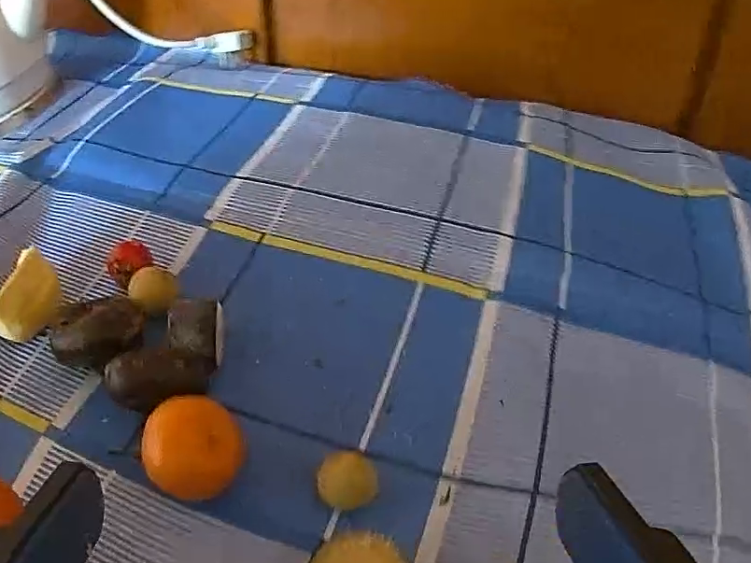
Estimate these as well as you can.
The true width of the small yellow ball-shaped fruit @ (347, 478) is 2 cm.
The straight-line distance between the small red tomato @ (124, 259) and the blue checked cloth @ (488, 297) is 19 cm.
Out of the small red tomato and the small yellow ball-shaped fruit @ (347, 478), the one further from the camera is the small red tomato.
